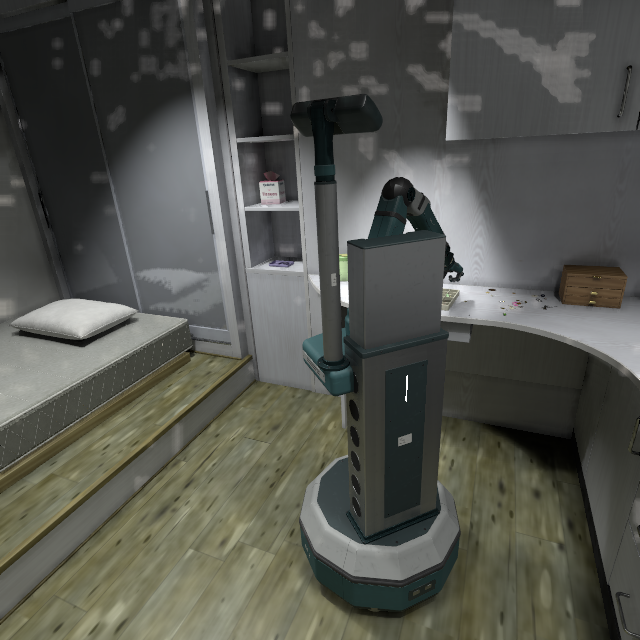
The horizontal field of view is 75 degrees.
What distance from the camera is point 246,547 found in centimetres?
159.7

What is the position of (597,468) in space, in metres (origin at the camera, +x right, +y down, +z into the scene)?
(1.043, 0.558, 1.564)

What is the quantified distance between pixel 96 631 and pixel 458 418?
1.802 meters

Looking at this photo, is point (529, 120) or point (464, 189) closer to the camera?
point (529, 120)

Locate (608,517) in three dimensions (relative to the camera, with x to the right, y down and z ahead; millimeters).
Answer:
(957, 655, 1380)

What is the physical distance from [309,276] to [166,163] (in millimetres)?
1027

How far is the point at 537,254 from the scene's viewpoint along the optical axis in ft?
5.957

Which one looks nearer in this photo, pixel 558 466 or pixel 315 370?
pixel 315 370

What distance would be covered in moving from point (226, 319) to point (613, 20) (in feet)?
7.050

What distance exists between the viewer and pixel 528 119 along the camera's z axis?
1286 millimetres

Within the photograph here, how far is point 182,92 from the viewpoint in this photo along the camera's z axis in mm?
2128

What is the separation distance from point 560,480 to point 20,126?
3.671 m

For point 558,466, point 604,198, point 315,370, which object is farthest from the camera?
point 558,466

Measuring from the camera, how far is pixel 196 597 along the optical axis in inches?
56.15

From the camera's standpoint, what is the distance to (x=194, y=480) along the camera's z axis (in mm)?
1940

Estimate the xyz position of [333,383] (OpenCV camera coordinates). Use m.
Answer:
(0.036, 0.169, 1.110)

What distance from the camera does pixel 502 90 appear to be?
128.4 centimetres

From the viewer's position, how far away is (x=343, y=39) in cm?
179.9

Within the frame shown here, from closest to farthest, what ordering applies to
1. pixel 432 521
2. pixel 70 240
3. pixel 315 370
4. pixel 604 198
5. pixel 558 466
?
pixel 315 370
pixel 432 521
pixel 604 198
pixel 558 466
pixel 70 240

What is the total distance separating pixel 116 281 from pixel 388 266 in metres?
2.453

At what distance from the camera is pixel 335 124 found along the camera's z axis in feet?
3.133

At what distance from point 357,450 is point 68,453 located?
1.422 meters

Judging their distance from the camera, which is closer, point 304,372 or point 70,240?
point 304,372
